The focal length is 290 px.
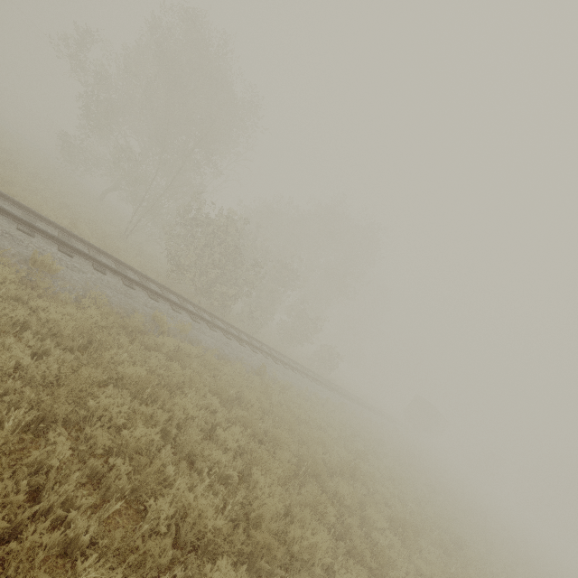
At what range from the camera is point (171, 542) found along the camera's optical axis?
142 inches

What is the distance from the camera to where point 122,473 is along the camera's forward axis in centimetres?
400

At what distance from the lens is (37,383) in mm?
4324

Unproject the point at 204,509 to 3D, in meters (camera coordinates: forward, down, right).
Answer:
(3.96, 3.03, -1.16)

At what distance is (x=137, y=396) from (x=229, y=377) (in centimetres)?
420

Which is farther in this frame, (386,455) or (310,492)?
(386,455)

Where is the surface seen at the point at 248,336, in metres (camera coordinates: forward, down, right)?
(16.66, 2.73, -2.32)

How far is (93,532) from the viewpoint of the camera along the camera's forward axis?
3215mm

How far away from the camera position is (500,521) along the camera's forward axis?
25750mm

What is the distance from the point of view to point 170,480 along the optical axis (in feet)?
15.0

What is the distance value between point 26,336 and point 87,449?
2.34m

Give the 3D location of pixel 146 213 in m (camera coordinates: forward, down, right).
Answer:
(18.17, -4.74, -8.94)

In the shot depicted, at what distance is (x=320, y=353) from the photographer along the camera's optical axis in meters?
28.0

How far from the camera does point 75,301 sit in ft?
24.1

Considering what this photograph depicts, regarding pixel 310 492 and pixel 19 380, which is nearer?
pixel 19 380

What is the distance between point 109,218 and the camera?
21.5 m

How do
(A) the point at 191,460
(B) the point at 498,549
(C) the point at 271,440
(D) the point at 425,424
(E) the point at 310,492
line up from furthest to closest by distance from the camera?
(D) the point at 425,424, (B) the point at 498,549, (C) the point at 271,440, (E) the point at 310,492, (A) the point at 191,460

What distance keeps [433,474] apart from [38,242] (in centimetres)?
2826

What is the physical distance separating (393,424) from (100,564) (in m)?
34.8

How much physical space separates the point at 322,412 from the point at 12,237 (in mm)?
13473

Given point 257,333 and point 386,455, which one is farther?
point 257,333

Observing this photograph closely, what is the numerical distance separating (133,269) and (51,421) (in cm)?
835

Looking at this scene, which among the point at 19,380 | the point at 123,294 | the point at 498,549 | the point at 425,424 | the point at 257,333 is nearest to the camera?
the point at 19,380
